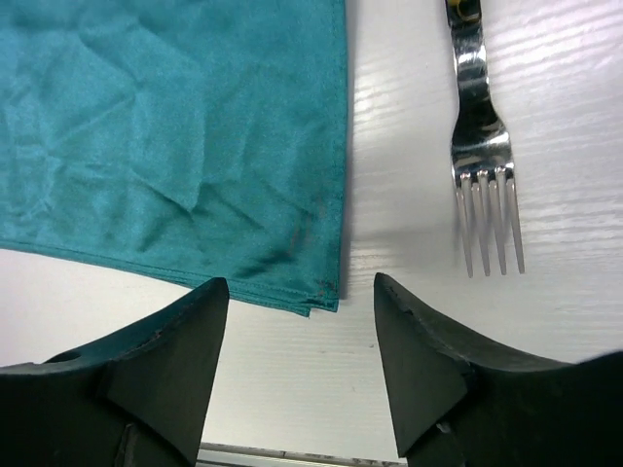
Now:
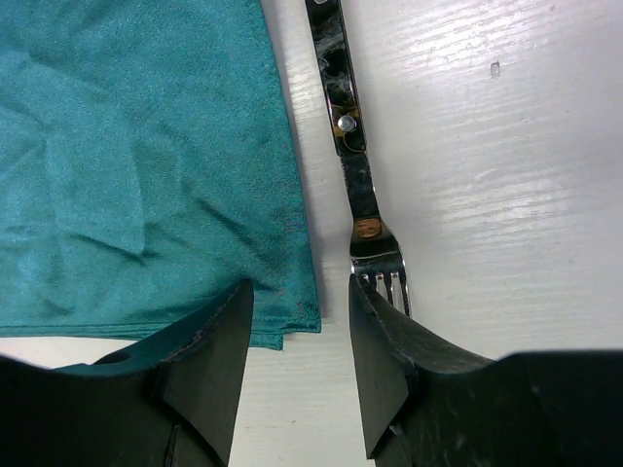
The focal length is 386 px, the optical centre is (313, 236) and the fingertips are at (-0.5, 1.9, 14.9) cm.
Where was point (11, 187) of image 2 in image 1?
[99, 130]
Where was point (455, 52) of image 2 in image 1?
out of view
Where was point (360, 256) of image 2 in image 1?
[463, 145]
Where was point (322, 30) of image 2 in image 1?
out of view
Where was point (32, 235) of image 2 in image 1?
[107, 175]
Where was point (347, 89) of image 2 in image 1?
out of view
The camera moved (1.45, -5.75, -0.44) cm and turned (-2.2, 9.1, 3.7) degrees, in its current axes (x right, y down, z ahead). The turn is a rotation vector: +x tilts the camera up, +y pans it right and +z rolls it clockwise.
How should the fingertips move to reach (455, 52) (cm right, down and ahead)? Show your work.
Match in image 1: out of view, so can't triangulate
Depth ≈ 14.2 cm
Right of the camera ≈ 5.3 cm
Down from the camera ≈ -6.9 cm
Offset = (right, down, depth) - fingertips = (5.3, -6.9, 14.2) - (-0.5, 1.9, 14.9) = (5.8, -8.8, -0.7) cm
Between the fingers? no
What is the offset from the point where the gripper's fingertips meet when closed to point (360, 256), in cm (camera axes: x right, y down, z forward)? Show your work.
Match in image 1: (463, 145)
Lens distortion: small
Without the rotation = (463, 145) rotated by (2.2, -9.1, -3.7) degrees = (391, 126)
Parallax in y = 126 - 256 = -130 px
Pixels from centre = 126 - 236 = -110 px
Depth = (focal length * move down - pixels from centre * move ahead) / parallax = (386 * (-5.75) - (-110) * (-0.44)) / (-130) = (-2219.5 - 48.4) / (-130) = -2267.9 / (-130) = 17.4 cm
Right of the camera = (x - centre x) * depth / focal length = (360 - 313) * 17.4 / 386 = 2.1 cm
Down from the camera = (y - centre y) * depth / focal length = (256 - 236) * 17.4 / 386 = 0.9 cm
Offset = (right, down, depth) - fingertips = (2.1, 0.9, 17.4) - (-0.5, 1.9, 14.9) = (2.6, -1.0, 2.5) cm
Between the fingers? no
